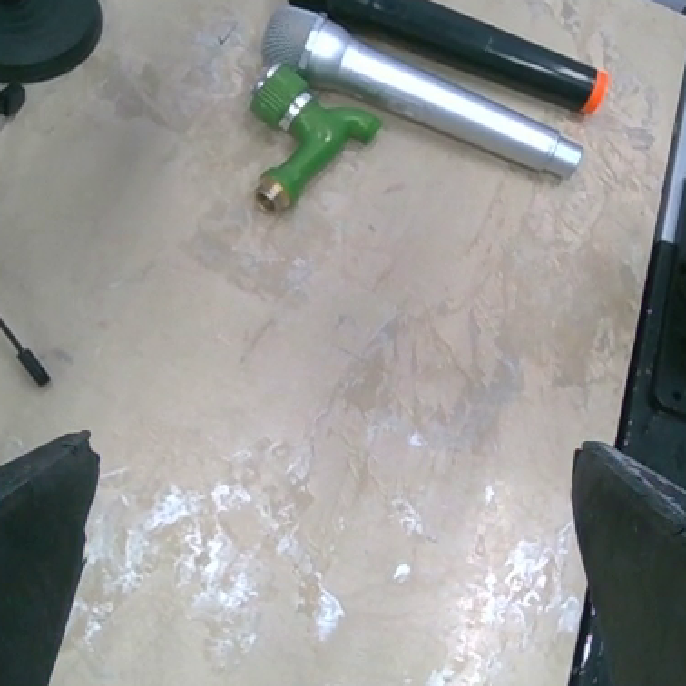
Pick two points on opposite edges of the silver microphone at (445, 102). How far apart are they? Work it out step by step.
Real size ≈ 23.3 cm
Edge pixels: (267, 28), (580, 158)
Apparent size = √((580 − 267)² + (158 − 28)²) = 339 px
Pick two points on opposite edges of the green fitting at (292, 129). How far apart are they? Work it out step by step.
Real size ≈ 6.7 cm
Edge pixels: (258, 87), (324, 167)
Apparent size = √((324 − 258)² + (167 − 87)²) = 104 px
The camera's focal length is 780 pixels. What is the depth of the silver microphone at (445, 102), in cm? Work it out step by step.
Depth = focal length × real size ÷ apparent size = 780 × 23.3 ÷ 339 = 53.6 cm
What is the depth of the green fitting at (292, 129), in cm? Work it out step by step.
Depth = focal length × real size ÷ apparent size = 780 × 6.7 ÷ 104 = 50.2 cm
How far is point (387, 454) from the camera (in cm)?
46.2
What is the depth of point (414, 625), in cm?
42.7
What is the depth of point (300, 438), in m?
0.454
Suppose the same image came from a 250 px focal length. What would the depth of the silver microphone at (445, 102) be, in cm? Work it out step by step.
Depth = focal length × real size ÷ apparent size = 250 × 23.3 ÷ 339 = 17.2 cm
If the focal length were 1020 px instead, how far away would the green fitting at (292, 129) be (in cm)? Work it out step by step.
Depth = focal length × real size ÷ apparent size = 1020 × 6.7 ÷ 104 = 65.7 cm
